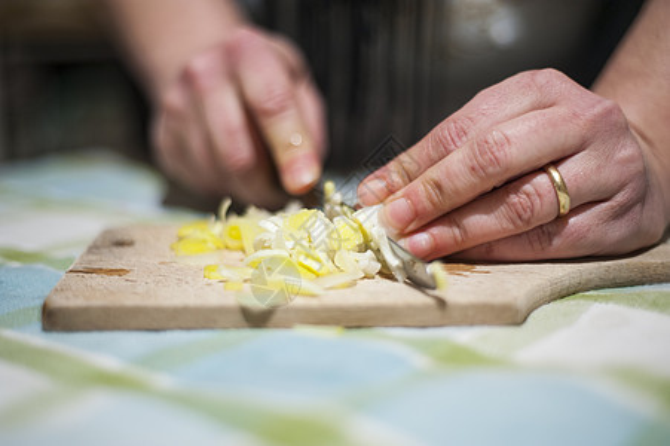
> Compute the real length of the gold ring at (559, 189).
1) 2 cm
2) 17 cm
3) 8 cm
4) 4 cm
1
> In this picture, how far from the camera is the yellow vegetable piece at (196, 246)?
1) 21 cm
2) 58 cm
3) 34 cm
3
